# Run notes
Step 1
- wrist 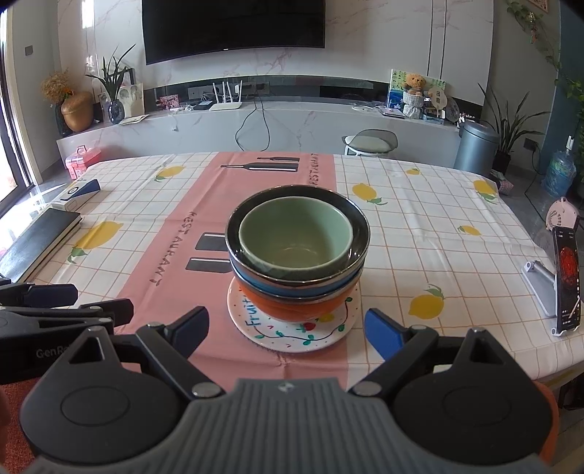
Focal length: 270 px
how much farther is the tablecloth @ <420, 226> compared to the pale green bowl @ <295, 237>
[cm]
15.6 cm
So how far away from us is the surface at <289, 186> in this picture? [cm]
27.7 cm
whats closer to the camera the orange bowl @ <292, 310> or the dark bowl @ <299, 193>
the orange bowl
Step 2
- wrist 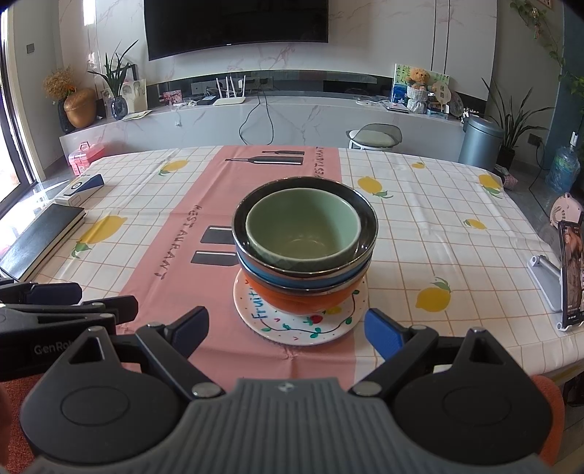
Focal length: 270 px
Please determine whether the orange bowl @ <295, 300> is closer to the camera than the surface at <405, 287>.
yes
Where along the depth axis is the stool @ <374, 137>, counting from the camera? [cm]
122.9 cm
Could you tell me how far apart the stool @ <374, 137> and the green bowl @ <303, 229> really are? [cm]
116.8 cm
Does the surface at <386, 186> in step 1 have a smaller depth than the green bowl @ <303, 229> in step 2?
no
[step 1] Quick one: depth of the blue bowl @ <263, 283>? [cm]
21.1 cm
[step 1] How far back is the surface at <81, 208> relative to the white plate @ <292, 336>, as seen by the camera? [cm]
23.0 cm
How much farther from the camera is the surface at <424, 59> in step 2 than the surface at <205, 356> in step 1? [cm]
103.7 cm
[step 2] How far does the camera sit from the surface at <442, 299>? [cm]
29.8 cm
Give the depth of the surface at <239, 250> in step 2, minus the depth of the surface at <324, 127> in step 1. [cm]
-127.5 cm
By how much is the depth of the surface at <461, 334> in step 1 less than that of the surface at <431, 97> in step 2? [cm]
110.6 cm
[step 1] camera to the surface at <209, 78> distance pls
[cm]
155.5 cm
